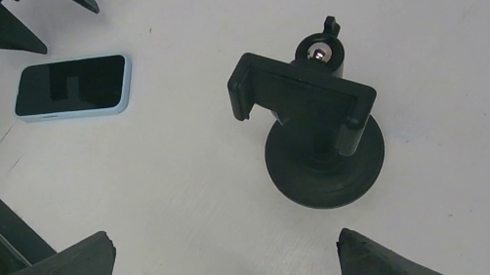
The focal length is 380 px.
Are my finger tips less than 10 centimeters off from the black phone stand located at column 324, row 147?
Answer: no
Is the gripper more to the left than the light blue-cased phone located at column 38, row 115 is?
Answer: no
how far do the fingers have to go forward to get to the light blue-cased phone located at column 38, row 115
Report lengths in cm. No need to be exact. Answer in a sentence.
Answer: The approach-axis offset between the TCP and the light blue-cased phone located at column 38, row 115 is 28 centimeters.
